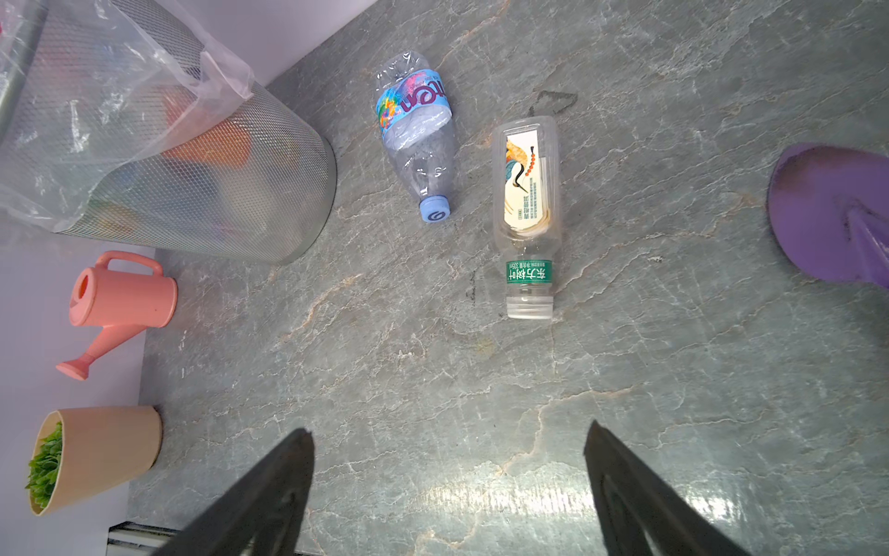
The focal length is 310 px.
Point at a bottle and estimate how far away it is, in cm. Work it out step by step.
Location: (412, 99)
Edge pixels: (400, 54), (438, 220)
Span in the image = sqrt((438 - 400)^2 + (220 - 54)^2) = 170 px
Actual span: about 19.8 cm
Depth = focal length * actual span / span in the image = 310 * 19.8 / 170 = 36.1 cm
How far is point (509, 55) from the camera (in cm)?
36.2
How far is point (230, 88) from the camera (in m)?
0.315
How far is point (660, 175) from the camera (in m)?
0.271
